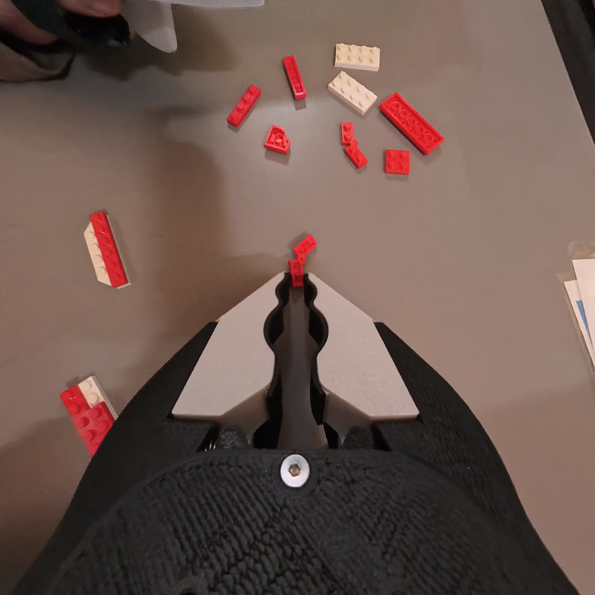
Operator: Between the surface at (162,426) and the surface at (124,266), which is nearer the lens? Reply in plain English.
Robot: Should be the surface at (162,426).
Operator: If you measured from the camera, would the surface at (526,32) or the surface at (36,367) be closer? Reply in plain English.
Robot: I'd say the surface at (36,367).
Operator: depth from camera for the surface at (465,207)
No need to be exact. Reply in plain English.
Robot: 17 cm, roughly.
